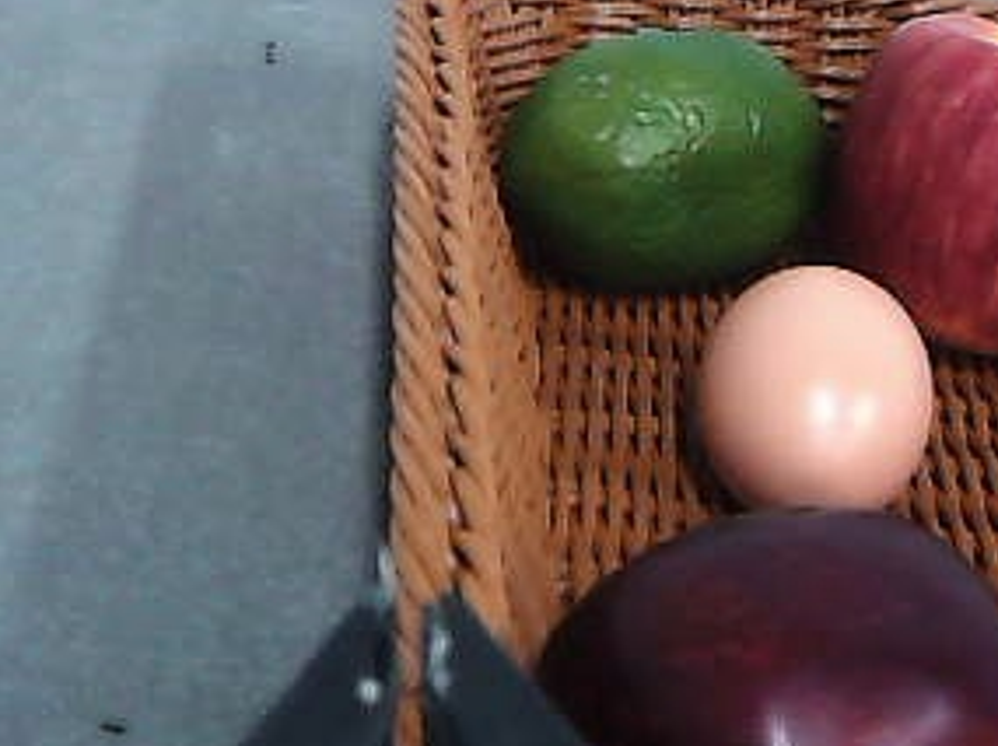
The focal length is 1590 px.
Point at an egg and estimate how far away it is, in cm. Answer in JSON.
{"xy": [817, 362], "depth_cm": 28.9}
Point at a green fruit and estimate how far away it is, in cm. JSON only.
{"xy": [663, 152], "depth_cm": 33.3}
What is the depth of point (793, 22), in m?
0.406
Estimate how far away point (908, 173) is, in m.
0.339
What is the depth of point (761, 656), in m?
0.196
